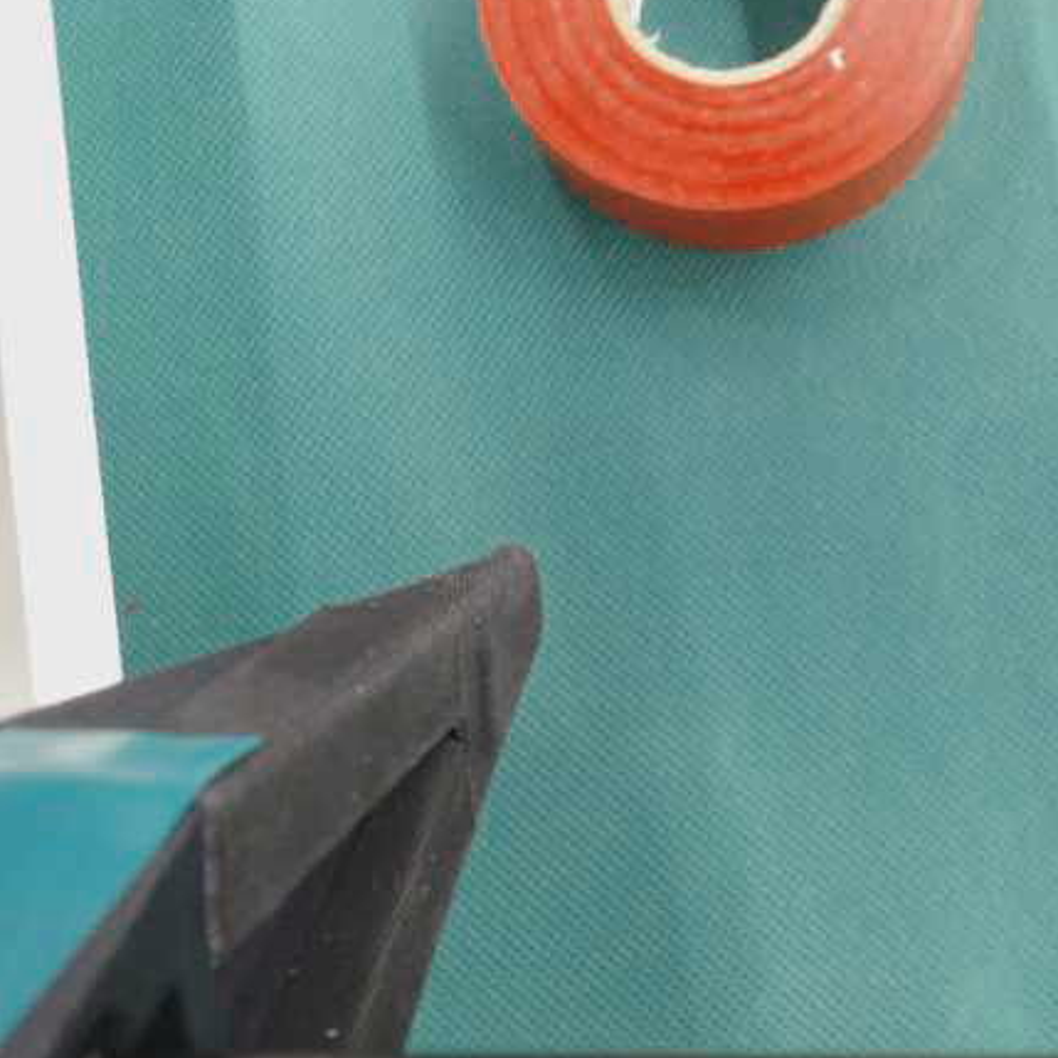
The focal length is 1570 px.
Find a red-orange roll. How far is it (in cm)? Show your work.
Pixel: (738, 94)
Opposite edges: (509, 96), (960, 96)
Apparent span = 960 - 509 = 451 px
Actual span: about 6.6 cm
Distance from the camera = focal length * actual span / apparent span = 1570 * 6.6 / 451 = 23.0 cm
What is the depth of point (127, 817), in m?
0.09
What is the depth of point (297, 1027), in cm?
12.5
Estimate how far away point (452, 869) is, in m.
0.15
